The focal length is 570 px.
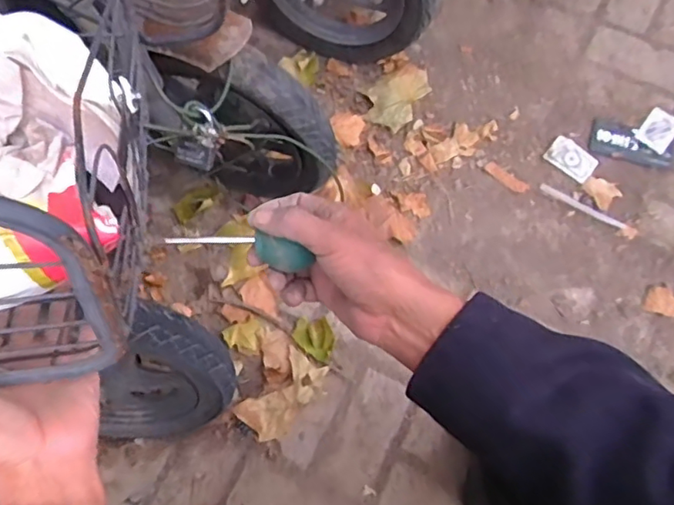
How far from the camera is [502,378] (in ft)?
1.159

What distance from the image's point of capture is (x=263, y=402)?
893 mm

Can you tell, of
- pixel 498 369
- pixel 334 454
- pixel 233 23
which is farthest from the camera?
pixel 334 454

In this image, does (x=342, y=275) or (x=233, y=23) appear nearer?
(x=342, y=275)

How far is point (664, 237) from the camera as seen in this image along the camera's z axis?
1.056 metres

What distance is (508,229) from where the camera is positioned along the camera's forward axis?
1.035 metres

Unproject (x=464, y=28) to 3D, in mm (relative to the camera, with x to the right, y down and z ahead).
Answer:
(252, -445, 1146)

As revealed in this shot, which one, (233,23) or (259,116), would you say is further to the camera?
(259,116)

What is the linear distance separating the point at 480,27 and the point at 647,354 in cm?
68.8

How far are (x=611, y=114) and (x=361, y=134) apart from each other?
0.486m

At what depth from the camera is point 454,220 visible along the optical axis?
1.025 metres

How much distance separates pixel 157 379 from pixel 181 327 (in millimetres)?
130

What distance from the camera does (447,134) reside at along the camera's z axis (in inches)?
41.96

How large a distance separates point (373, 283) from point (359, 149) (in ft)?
2.331

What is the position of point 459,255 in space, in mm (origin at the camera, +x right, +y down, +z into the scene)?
(211, 5, 1002)

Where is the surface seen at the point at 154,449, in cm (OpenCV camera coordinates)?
(-28.5, 30.7, 87.0)

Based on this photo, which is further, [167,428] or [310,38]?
[310,38]

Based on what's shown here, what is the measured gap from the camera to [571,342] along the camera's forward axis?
372 mm

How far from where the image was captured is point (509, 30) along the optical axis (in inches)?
46.49

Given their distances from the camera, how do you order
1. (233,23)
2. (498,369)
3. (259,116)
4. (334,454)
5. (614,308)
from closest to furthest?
1. (498,369)
2. (233,23)
3. (259,116)
4. (334,454)
5. (614,308)

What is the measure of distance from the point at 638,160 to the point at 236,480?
91.4 centimetres

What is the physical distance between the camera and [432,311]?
36.3 centimetres

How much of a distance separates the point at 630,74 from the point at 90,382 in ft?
3.824
